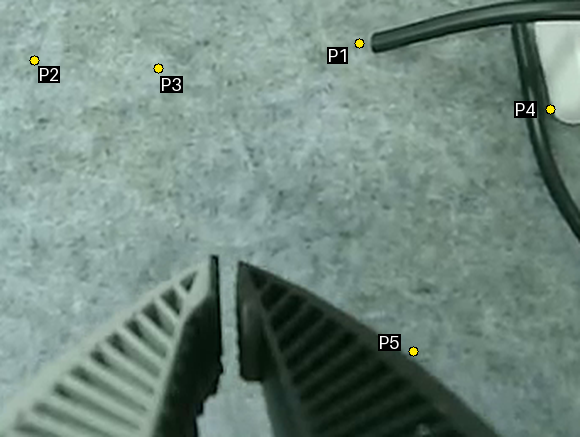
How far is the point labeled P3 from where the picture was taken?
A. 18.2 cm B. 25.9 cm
A
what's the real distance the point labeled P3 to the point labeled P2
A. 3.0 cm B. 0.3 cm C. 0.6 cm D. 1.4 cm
A
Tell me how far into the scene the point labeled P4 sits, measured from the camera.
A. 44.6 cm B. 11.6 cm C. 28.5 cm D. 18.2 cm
D
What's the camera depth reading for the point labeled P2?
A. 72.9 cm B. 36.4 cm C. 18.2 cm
C
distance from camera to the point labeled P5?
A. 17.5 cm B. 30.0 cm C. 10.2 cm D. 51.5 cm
A
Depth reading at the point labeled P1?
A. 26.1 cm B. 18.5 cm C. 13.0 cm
B
